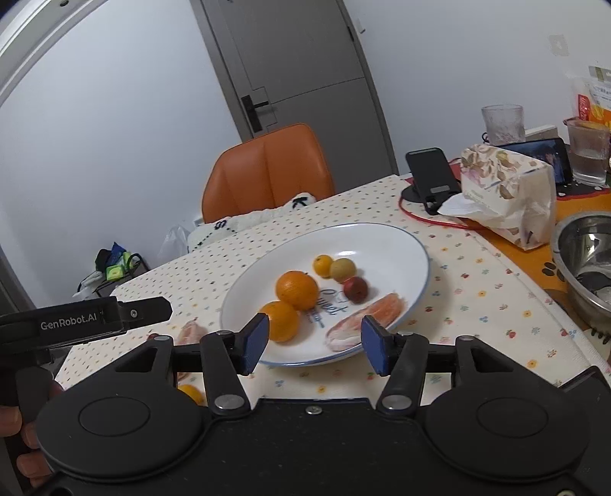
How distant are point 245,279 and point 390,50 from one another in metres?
1.404

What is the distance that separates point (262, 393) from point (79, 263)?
238.5 centimetres

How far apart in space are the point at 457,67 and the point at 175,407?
1.136m

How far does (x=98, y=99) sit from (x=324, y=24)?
1544 mm

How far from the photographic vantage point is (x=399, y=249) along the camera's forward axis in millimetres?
283

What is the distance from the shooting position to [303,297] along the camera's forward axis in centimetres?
26.9

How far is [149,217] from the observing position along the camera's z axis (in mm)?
1697

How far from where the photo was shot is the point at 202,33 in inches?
48.97

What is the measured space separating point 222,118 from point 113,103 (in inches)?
31.50

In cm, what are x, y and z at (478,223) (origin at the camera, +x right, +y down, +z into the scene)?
(20.7, -3.5, 31.6)

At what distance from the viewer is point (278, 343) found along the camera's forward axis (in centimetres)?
25.4

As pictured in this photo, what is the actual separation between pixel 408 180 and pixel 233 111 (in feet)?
4.501

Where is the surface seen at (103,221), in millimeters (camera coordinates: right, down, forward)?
(-1520, -216, 1638)

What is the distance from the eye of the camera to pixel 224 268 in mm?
453

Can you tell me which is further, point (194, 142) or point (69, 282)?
point (69, 282)

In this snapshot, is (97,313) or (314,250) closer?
(97,313)

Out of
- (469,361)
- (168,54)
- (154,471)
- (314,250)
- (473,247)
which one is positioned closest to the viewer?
(154,471)

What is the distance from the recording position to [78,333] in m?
0.109

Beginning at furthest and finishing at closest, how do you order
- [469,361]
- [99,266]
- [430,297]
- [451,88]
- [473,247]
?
[99,266]
[451,88]
[473,247]
[430,297]
[469,361]

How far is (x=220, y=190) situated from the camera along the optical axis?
895 millimetres

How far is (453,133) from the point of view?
1007 mm

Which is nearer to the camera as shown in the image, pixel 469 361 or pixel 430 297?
pixel 469 361

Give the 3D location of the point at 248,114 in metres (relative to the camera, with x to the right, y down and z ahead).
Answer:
(-0.390, -0.818, 1.532)
